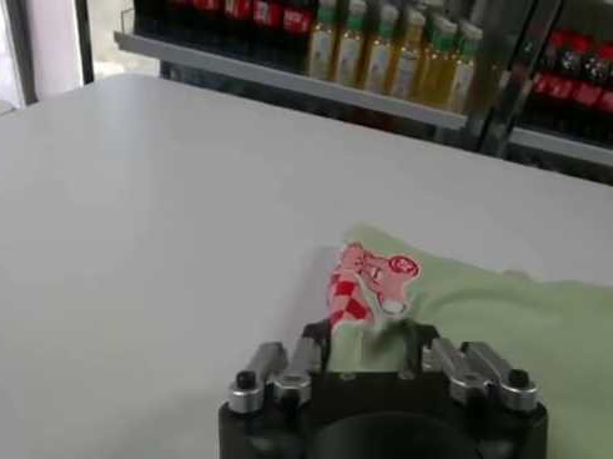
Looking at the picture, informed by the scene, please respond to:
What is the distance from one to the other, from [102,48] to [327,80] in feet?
3.298

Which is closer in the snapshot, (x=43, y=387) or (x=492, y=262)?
(x=43, y=387)

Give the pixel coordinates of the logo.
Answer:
(375, 277)

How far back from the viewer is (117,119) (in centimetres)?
41.8

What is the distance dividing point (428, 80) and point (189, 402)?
1.016m

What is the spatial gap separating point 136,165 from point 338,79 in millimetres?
760

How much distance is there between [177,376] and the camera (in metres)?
0.203

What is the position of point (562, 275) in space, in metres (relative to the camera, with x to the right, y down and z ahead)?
(0.221, 0.039, 0.331)

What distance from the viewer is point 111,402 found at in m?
0.187

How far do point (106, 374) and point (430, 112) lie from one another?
0.983m

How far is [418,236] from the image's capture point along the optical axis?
0.342 meters

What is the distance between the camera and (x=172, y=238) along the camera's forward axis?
0.285 m

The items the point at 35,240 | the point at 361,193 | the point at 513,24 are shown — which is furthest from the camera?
the point at 513,24

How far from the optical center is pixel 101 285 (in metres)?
0.242

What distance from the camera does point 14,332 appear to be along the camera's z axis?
20.9 cm

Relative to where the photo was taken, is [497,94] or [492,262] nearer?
[492,262]

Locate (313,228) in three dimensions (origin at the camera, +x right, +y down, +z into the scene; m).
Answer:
(0.007, -0.001, 0.325)

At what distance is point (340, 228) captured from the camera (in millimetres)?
331

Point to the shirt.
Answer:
(544, 343)
